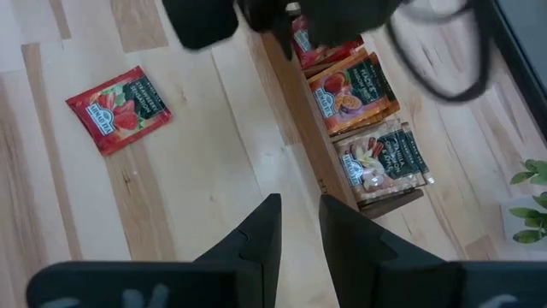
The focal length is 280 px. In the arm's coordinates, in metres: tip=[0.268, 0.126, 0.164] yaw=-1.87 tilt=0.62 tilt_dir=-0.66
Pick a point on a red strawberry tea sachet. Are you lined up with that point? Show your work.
Red strawberry tea sachet: pixel (120, 109)
Spot straight below the gripper: (241, 210)
Offset right in the picture ≈ -0.122 m
Offset up in the picture ≈ 0.095 m
Picture right, in the arm's axes = (cos(yaw), sin(yaw)) = (cos(-1.87), sin(-1.87)) = (-0.295, -0.956)
Picture up, in the arm's axes = (-sin(yaw), cos(yaw)) = (0.956, -0.295)
Move = offset right × picture right + offset up × picture up = -0.122 × (-0.295, -0.956) + 0.095 × (0.956, -0.295) = (0.127, 0.089) m
Target = tip + move = (0.268, 0.126) + (0.127, 0.089) = (0.395, 0.215) m
Length of the move = √(0.127² + 0.089²) = 0.155 m
Lined up (within 0.02 m)? 0.155 ≥ 0.02, so no
